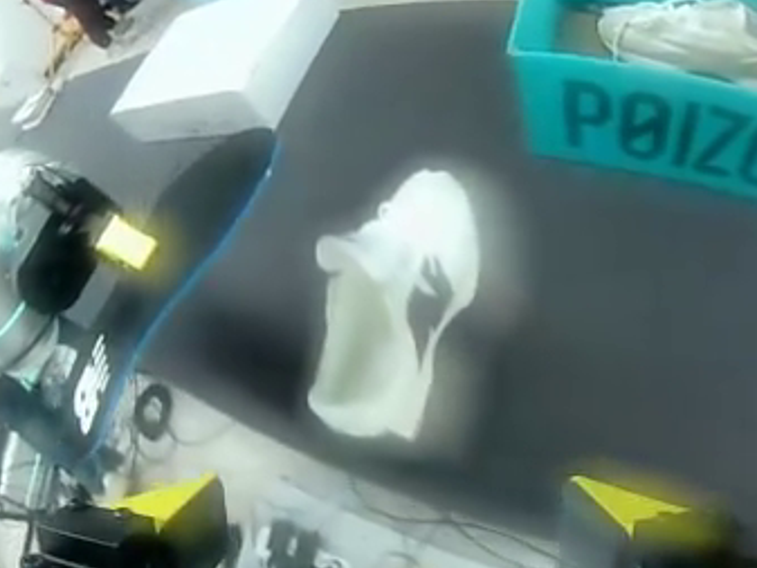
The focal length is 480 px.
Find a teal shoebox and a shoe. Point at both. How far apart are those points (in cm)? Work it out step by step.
Teal shoebox: pixel (643, 117), depth ≈ 38.9 cm
Shoe: pixel (403, 272), depth ≈ 41.2 cm
Offset in the image plane ≈ 28.0 cm
Depth offset = 41.2 - 38.9 = 2.3 cm
Straight-line distance = sqrt(offset in the image plane^2 + depth offset^2) = sqrt(28.0^2 + 2.3^2) = 28.1 cm
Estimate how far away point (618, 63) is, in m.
0.342
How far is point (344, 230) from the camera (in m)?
0.569
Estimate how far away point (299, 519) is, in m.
1.133
